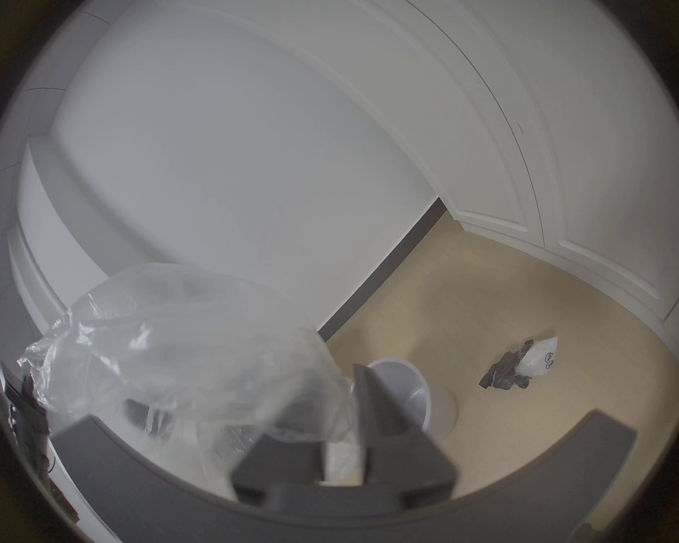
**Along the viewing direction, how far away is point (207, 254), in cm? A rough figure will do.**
about 74 centimeters

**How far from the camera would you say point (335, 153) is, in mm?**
about 683 millimeters

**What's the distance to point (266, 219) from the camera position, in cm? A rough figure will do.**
about 74 centimeters

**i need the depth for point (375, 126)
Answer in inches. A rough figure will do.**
about 26 inches

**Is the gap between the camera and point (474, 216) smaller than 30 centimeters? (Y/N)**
N

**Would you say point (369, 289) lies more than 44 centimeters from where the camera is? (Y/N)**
Y

